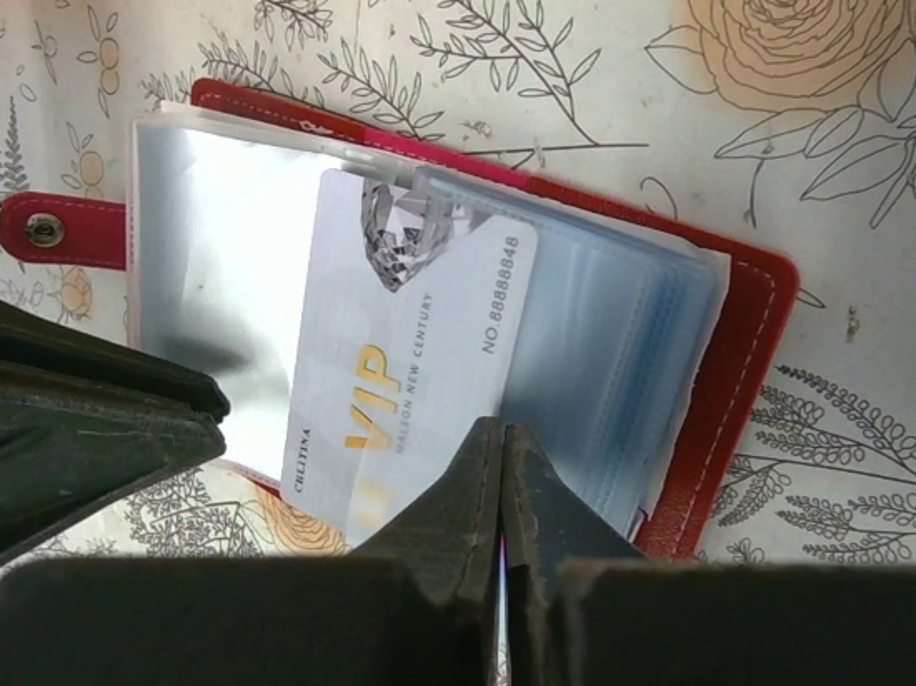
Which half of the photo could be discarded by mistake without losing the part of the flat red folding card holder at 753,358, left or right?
left
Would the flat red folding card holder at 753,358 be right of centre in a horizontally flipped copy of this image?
no
